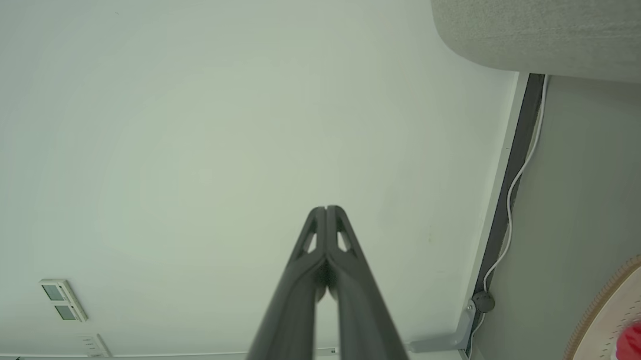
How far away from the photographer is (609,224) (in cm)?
41.0

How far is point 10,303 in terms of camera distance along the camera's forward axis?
0.73 metres

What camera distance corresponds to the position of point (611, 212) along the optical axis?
1.335 feet

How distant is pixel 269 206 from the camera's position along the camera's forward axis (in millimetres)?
657

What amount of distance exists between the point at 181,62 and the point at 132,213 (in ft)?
1.17

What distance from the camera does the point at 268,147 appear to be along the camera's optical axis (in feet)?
1.96

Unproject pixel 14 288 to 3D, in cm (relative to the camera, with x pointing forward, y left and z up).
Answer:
(71.3, 80.8, -28.6)

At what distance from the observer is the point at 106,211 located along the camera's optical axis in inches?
25.03

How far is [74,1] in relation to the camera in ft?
1.55

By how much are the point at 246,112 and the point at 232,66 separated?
0.08m

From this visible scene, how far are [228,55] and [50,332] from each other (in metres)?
0.94

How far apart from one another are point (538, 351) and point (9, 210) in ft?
3.83

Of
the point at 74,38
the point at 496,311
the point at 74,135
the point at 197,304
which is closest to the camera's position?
the point at 74,38

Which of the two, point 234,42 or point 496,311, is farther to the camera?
point 496,311

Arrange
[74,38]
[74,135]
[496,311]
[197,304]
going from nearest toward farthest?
[74,38] → [74,135] → [496,311] → [197,304]

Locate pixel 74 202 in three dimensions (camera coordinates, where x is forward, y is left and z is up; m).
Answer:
(0.623, 0.544, -0.051)

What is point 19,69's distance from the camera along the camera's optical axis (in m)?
0.51

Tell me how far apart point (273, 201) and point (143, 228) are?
31.2 cm

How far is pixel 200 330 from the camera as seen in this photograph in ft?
2.65

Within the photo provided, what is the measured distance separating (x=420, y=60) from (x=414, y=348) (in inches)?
30.82

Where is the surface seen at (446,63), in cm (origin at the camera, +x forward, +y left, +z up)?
(55.2, -23.5, 21.7)

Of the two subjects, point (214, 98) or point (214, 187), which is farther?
point (214, 187)

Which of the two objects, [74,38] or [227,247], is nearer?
[74,38]
